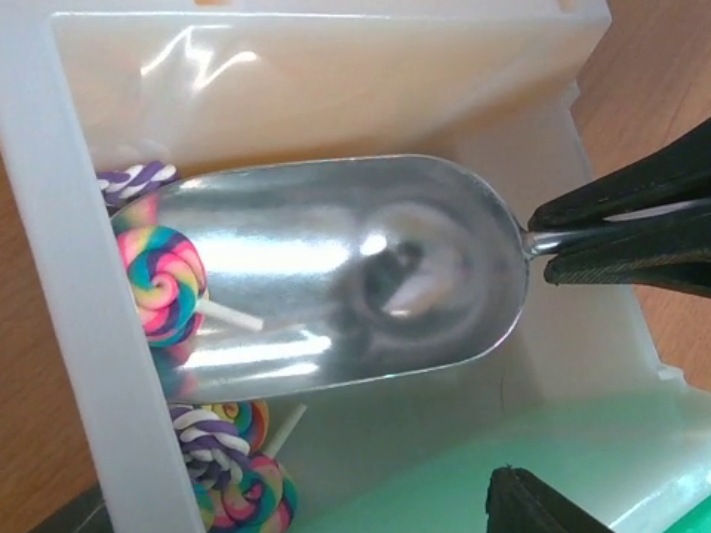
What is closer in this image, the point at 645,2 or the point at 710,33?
the point at 645,2

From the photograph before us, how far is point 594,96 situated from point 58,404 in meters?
0.259

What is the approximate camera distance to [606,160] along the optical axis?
0.273 metres

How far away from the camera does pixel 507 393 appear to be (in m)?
0.202

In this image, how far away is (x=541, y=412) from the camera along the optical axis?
0.189m

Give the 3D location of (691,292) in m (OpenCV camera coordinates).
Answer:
(0.100, 0.008, 0.177)

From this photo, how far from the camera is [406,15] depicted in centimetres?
12.0

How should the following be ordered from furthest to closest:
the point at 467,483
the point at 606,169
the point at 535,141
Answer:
the point at 606,169 > the point at 535,141 > the point at 467,483

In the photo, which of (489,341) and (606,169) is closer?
(489,341)

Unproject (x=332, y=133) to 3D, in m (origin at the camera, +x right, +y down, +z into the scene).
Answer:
(-0.007, -0.037, 0.166)

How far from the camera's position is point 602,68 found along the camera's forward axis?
28.8cm

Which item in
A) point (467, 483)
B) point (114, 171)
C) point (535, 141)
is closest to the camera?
point (114, 171)

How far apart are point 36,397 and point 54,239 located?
0.075 metres

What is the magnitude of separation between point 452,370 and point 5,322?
133 mm

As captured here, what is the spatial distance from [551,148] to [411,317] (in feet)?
0.264

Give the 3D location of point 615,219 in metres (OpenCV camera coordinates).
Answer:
(0.070, -0.012, 0.161)

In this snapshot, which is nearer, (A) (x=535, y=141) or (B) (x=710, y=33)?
(A) (x=535, y=141)

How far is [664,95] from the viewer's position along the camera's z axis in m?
0.312

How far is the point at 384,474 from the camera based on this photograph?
170 millimetres

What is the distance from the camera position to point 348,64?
0.426ft

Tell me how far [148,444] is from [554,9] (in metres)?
0.129

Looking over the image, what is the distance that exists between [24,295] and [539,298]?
15.8 cm

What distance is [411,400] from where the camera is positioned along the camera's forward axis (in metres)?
0.184
